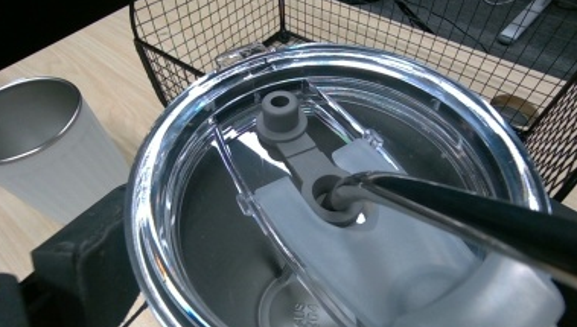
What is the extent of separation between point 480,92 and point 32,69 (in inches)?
22.32

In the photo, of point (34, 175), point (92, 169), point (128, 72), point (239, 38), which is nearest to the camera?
point (34, 175)

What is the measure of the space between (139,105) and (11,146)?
5.60 inches

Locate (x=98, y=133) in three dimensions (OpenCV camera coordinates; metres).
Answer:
(-0.151, -0.024, 0.263)

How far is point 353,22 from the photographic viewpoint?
1.567ft

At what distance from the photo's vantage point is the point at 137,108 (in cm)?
38.3

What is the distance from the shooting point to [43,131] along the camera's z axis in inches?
11.08

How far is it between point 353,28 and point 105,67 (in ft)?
1.115

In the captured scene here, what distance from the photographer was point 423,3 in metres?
1.635

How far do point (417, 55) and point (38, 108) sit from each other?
418 mm

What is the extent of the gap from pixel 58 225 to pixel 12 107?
0.107 m

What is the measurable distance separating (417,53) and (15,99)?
0.433m

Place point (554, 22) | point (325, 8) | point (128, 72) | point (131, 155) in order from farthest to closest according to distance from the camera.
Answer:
point (554, 22), point (325, 8), point (128, 72), point (131, 155)

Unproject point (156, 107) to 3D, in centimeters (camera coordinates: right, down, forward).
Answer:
(-15.3, -6.5, 38.2)

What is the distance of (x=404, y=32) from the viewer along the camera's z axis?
46.2 centimetres

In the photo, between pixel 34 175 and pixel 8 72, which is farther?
pixel 8 72

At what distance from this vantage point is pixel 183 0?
53.8cm

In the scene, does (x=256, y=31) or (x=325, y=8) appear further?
(x=325, y=8)

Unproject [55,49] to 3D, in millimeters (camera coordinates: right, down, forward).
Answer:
(-323, -159, 459)

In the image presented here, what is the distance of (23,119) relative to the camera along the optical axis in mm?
269

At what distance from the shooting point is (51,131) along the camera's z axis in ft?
0.929

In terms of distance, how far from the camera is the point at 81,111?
0.785 feet

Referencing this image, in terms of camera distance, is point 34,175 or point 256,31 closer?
point 34,175
